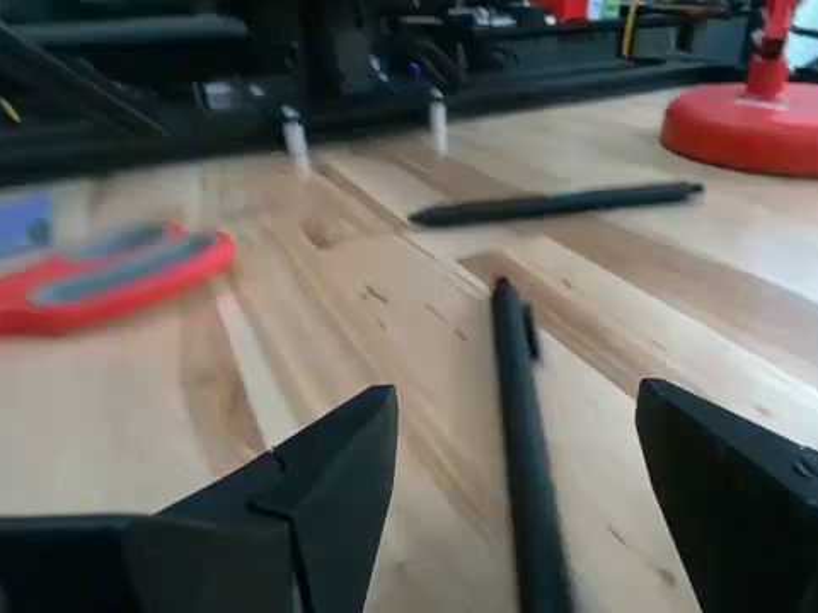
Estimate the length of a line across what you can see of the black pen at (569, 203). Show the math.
Physical span ≈ 14.4 cm
Endpoints: (409, 219), (703, 190)
Apparent span = √((703 - 409)² + (219 - 190)²) = 295 px
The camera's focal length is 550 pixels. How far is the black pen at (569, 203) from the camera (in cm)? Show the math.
Depth = focal length · physical span / apparent span = 550 · 14.4 / 295 = 26.8 cm
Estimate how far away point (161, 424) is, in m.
0.140
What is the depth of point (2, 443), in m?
0.135
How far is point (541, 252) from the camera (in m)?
0.223
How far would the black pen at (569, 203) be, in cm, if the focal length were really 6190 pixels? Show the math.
Depth = focal length · physical span / apparent span = 6190 · 14.4 / 295 = 302.2 cm
